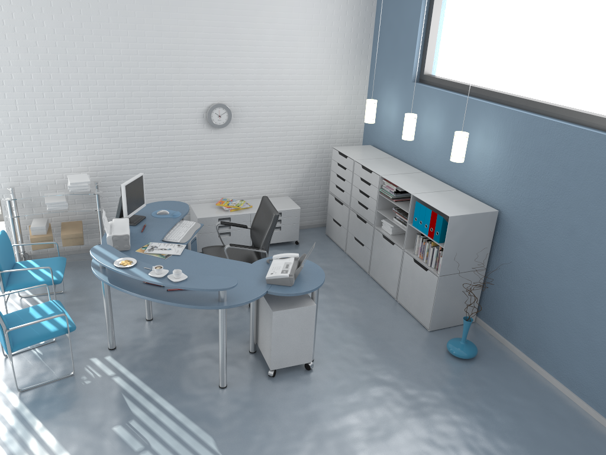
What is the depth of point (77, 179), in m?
5.340
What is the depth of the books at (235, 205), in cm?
611.6
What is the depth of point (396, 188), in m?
5.281
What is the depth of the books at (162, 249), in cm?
439.1
